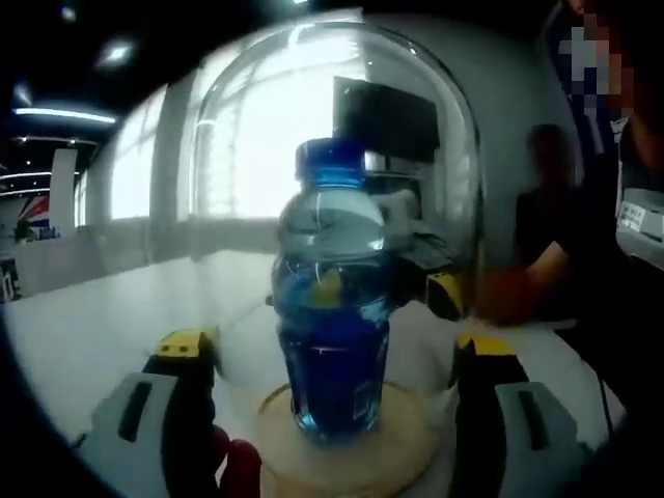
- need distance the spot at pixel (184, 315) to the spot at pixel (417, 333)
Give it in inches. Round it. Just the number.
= 18
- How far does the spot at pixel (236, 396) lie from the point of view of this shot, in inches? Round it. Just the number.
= 7
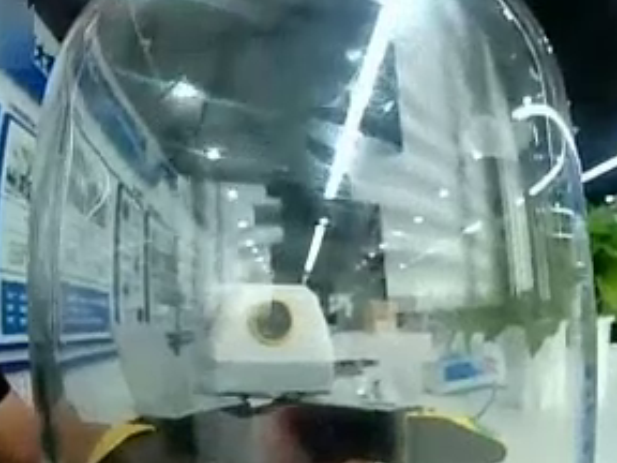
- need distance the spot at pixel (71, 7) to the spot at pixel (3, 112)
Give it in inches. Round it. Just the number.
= 39
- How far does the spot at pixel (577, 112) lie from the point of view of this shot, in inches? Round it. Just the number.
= 138
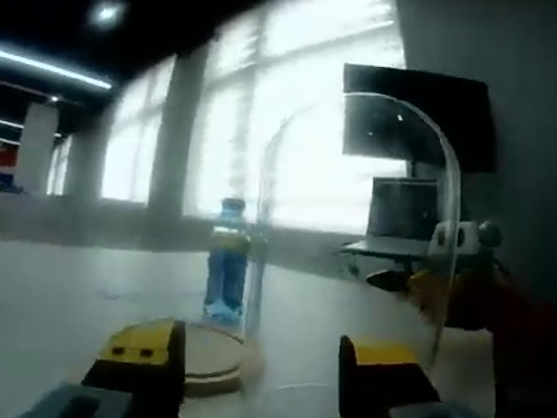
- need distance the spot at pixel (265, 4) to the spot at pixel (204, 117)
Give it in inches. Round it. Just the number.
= 47
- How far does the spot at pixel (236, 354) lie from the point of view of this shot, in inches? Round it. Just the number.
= 12
